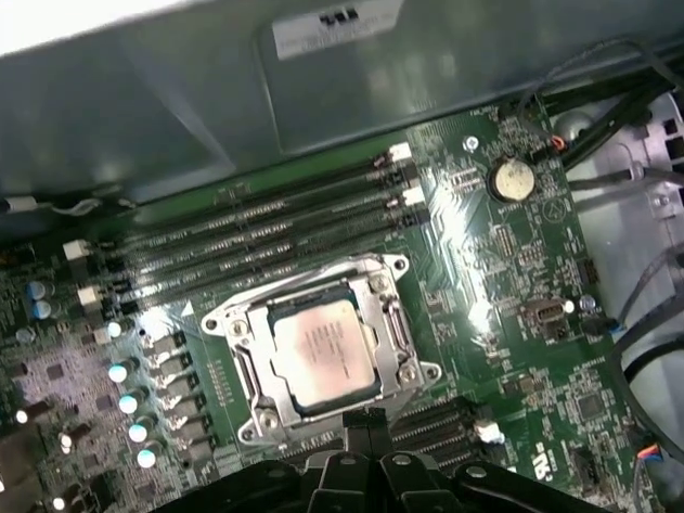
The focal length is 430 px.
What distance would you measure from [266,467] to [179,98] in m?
0.096

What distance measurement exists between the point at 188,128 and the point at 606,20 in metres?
0.149

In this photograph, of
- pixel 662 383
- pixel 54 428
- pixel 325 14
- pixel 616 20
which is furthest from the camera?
pixel 662 383

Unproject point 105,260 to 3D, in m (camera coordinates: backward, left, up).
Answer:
(-0.191, 0.106, -0.002)

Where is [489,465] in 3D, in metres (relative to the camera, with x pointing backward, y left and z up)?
(-0.108, -0.037, -0.053)

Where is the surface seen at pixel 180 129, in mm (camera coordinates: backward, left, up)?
(-131, 49, 39)

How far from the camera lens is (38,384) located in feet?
0.643

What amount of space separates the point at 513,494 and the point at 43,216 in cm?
19.2

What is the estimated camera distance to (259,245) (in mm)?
202

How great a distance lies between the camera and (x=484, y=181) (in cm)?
21.4

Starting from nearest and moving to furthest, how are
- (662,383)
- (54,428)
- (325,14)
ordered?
(325,14) → (54,428) → (662,383)

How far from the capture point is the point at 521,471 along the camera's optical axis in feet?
0.710

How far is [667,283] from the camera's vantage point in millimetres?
235

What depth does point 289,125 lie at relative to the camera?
0.159 metres

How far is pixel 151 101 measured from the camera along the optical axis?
0.107 metres

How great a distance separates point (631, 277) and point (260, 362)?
0.204 meters

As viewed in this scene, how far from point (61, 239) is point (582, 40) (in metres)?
0.238

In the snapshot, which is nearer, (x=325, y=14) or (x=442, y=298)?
(x=325, y=14)

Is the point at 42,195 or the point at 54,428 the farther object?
the point at 54,428

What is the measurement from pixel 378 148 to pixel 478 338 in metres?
0.106

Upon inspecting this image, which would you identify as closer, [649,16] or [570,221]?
[649,16]

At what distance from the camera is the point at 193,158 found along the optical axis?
0.165m

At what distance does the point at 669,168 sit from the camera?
0.755ft
